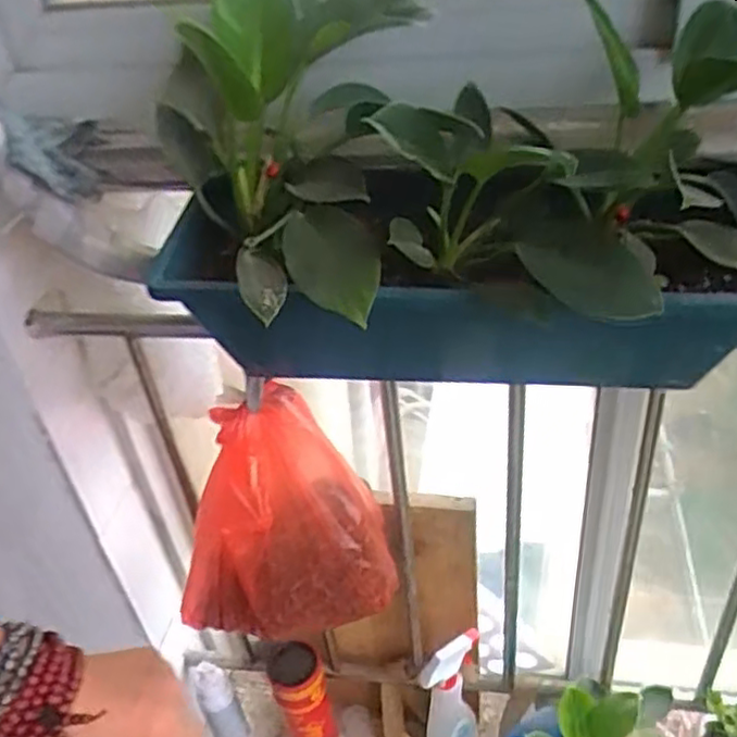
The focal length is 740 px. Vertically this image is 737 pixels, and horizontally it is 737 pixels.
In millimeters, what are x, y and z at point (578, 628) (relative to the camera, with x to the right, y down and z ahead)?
(312, 386, 1062)

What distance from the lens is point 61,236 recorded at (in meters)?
0.677

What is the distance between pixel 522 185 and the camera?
57.7cm

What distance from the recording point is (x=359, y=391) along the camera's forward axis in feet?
3.326

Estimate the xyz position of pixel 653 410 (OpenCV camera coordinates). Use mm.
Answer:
(295, 44, 752)

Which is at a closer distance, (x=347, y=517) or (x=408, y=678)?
(x=347, y=517)

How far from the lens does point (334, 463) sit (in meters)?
0.800

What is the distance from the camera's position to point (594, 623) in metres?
1.030

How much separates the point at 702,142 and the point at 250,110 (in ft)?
1.094

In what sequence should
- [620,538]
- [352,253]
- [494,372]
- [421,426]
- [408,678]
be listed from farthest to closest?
[421,426], [408,678], [620,538], [494,372], [352,253]

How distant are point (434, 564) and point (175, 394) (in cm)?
39.8

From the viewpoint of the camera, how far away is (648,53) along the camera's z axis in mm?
587

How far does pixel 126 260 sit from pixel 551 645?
1.000 meters

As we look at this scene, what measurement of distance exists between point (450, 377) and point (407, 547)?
1.286 ft

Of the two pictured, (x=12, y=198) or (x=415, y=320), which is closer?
(x=415, y=320)

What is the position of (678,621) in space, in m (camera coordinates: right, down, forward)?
(0.560, 0.456, 1.287)

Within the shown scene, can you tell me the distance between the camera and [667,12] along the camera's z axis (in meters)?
0.656

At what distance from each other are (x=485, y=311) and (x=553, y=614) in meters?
0.927

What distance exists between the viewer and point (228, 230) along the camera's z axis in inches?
24.27

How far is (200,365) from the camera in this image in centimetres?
86.9

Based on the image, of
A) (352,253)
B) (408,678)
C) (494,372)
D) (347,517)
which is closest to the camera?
(352,253)

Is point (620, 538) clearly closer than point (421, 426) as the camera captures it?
Yes

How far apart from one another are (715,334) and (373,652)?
806 millimetres
